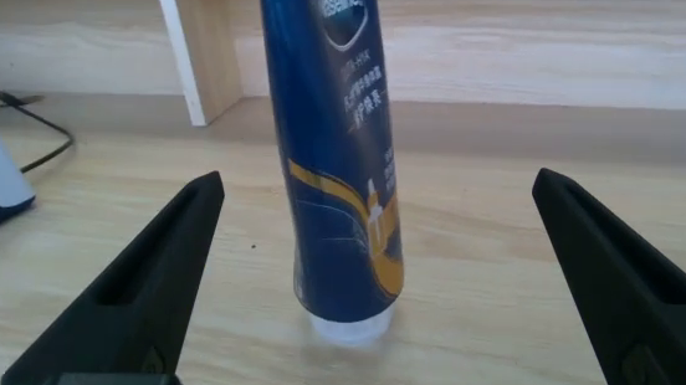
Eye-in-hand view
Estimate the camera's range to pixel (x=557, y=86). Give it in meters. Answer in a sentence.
The camera is 0.458 m from pixel (x=557, y=86).
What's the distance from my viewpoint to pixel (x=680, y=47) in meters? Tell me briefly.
Somewhere near 0.406 m.
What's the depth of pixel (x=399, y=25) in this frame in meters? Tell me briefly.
Depth: 0.467 m.
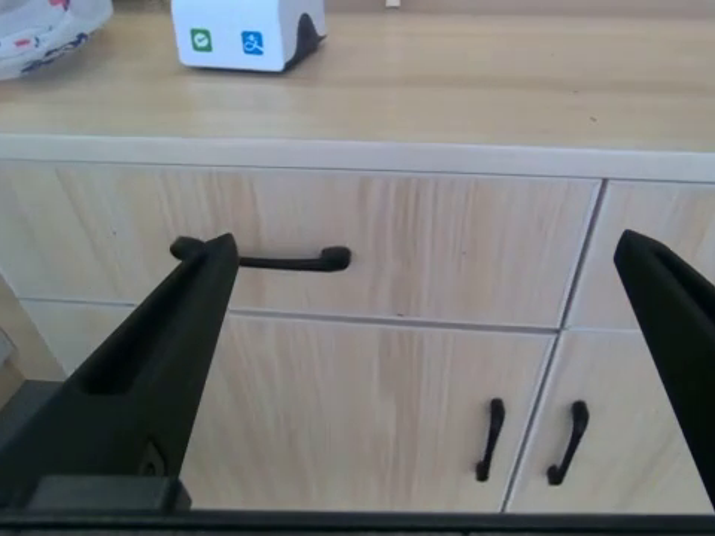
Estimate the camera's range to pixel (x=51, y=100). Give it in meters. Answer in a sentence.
The camera is 0.383 m from pixel (x=51, y=100).
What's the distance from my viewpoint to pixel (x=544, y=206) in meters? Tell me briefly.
Somewhere near 0.307 m.
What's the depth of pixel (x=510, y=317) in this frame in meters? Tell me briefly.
Depth: 0.377 m.
